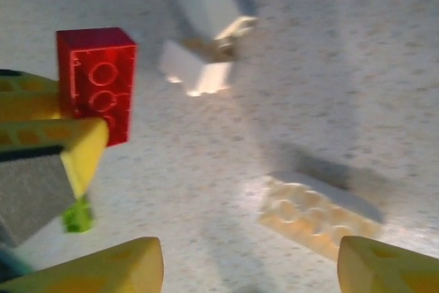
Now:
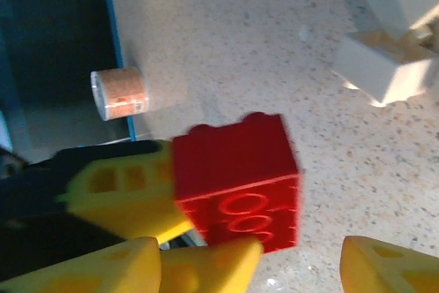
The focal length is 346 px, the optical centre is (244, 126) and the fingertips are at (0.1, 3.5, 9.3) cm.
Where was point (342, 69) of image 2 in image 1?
[167, 66]
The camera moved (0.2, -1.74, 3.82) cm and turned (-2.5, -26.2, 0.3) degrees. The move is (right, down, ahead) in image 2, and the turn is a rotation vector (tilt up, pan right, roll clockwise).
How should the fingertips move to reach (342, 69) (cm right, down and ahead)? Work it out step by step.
Match in image 1: (167, 66)
Lens distortion: small
Corrected for the turn = (167, 66) rotated by (2.5, 26.2, -0.3) degrees = (328, 50)
Disparity in y = 50 - 69 = -19 px
Pixels from centre = 50 - 126 = -76 px
Depth = (focal length * move down - pixels from centre * move ahead) / disparity = (346 * (-1.74) - (-76) * 3.82) / (-19) = (-602.04 - (-290.32)) / (-19) = -311.72 / (-19) = 16.4 cm
Right of the camera = (x - centre x) * depth / focal length = (342 - 244) * 16.4 / 346 = 4.6 cm
Down from the camera = (y - centre y) * depth / focal length = (69 - 126) * 16.4 / 346 = -2.7 cm
From the fingertips = (right, down, depth) - fingertips = (4.6, -2.7, 16.4) - (0.1, 3.5, 9.3) = (4.5, -6.2, 7.1) cm
Would closing now pinch that exact spot? no
